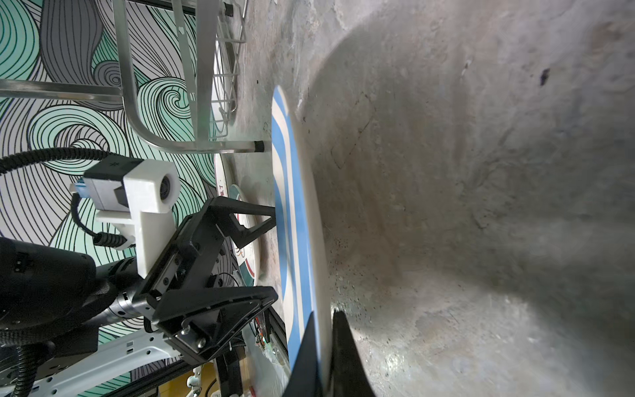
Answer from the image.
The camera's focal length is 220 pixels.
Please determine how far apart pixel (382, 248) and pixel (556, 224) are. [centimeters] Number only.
8.6
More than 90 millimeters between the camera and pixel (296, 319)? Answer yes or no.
Yes.
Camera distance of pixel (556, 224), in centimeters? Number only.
7.6
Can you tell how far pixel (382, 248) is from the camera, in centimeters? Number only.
14.8
